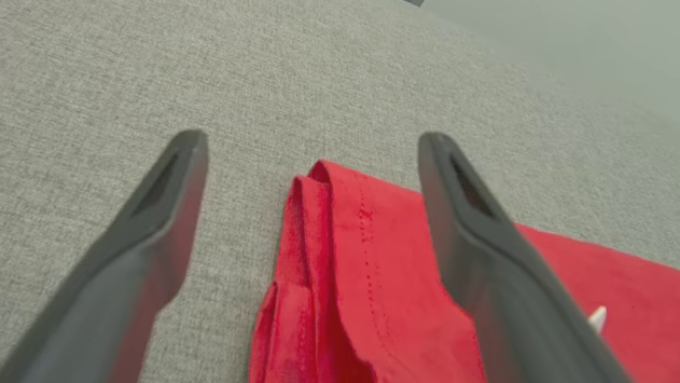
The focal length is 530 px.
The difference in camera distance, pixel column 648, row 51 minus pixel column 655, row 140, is 0.370 m.
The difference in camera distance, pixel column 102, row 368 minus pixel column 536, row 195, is -0.223 m.
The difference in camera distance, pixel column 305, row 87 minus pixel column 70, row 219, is 0.094 m.
